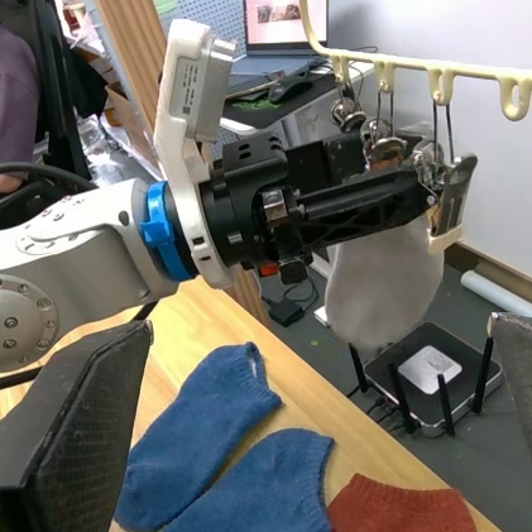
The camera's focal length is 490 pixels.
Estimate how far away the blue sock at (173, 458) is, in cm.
37.3
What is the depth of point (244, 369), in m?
0.42
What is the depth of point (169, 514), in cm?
34.5
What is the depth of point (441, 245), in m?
0.23
